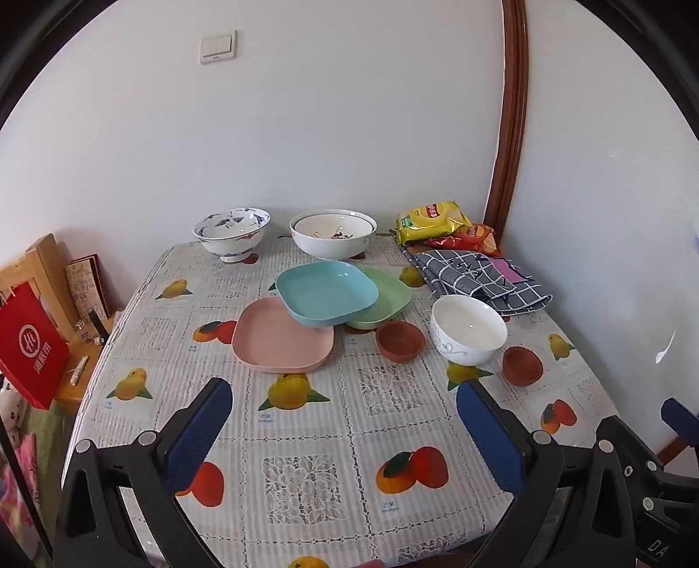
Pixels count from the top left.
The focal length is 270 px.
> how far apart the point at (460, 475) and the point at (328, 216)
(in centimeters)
62.3
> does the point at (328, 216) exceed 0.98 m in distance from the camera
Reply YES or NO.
NO
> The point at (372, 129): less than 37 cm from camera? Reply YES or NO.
NO
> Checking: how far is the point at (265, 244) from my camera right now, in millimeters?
647
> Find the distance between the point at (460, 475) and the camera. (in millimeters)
241
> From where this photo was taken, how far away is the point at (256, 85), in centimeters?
46.0
